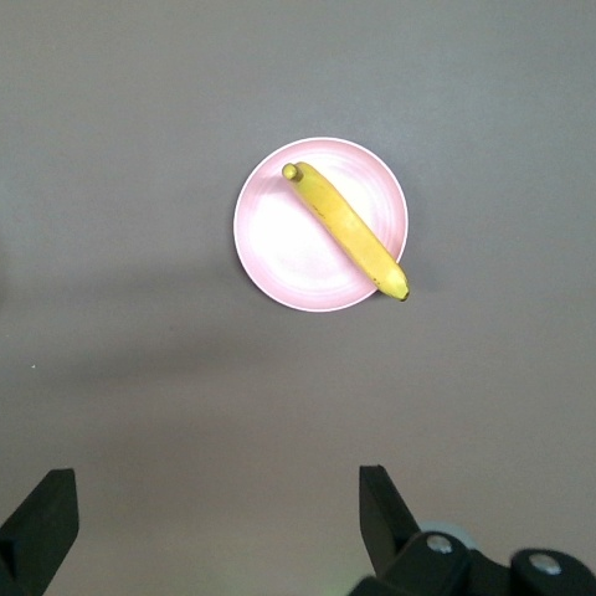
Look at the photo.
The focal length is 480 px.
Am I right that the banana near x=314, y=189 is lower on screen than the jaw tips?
No.
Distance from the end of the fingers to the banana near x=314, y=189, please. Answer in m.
0.39 meters.
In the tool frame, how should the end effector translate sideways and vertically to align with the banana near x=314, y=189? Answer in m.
Right by 0.08 meters, up by 0.14 meters.
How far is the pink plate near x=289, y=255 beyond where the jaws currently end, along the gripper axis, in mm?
414 millimeters.
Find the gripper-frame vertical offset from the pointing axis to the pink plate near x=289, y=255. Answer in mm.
Up by 65 millimeters.
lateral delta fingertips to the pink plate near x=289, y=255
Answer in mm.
Right by 62 millimeters.
